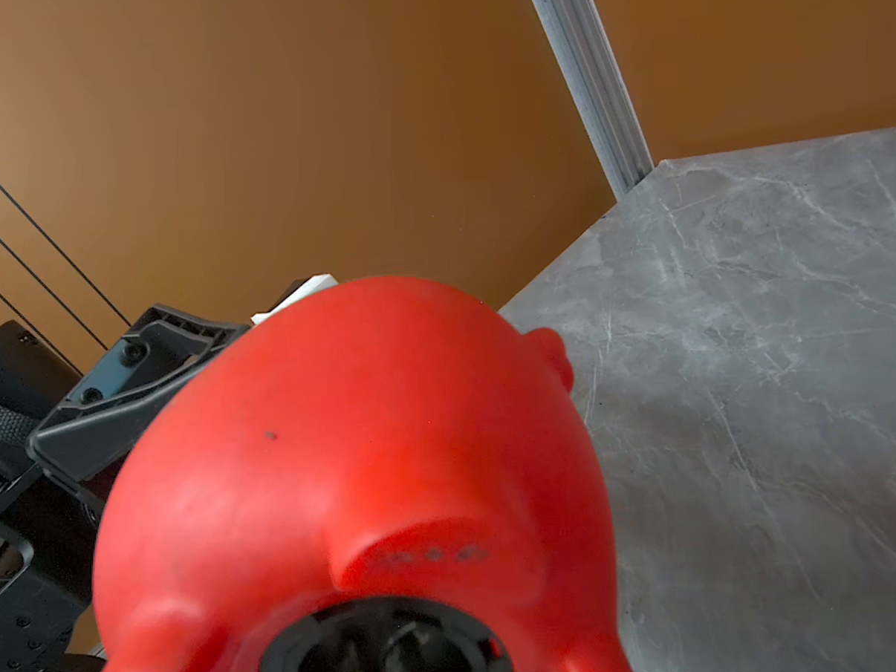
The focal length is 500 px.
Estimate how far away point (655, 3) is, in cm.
53.8
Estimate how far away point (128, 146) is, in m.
0.51
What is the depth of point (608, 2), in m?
0.58
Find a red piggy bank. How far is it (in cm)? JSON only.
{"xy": [370, 462], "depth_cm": 7.1}
